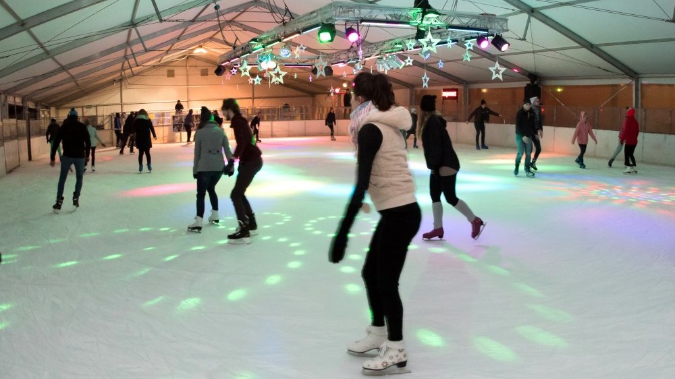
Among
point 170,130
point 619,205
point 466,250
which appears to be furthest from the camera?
point 170,130

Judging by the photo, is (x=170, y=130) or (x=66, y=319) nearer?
(x=66, y=319)

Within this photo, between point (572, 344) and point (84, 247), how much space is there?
14.8ft

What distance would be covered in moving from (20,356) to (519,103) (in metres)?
21.4

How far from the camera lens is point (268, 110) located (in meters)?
29.2

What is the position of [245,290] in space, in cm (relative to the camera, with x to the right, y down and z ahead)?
(-66, 72, 438)

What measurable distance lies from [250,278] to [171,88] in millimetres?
29463

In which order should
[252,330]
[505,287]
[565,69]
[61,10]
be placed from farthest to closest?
[565,69] > [61,10] > [505,287] > [252,330]

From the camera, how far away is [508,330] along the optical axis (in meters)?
3.53

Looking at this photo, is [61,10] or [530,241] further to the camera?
[61,10]

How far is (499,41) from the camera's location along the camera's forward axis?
45.9 ft

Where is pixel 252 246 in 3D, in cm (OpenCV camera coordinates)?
(-81, 54, 581)

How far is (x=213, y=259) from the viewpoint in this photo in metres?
5.30

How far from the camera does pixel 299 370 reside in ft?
9.80

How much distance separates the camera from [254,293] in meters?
4.30

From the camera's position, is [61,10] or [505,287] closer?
[505,287]

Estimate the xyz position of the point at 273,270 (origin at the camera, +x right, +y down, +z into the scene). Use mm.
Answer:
(-510, 651, 4910)

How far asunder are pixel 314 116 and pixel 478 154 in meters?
14.0

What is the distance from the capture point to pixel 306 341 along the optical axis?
3.37 meters

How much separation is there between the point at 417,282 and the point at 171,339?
6.20 feet

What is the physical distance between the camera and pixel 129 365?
3.07 metres

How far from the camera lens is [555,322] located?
12.0ft

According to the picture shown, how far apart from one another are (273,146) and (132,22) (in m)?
8.57
